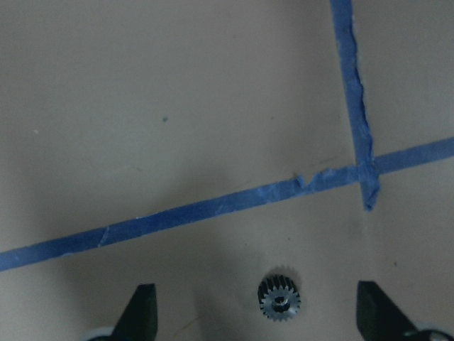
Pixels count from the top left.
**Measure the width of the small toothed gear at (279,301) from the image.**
roughly 22 mm

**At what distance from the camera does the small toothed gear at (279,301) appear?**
roughly 176 mm

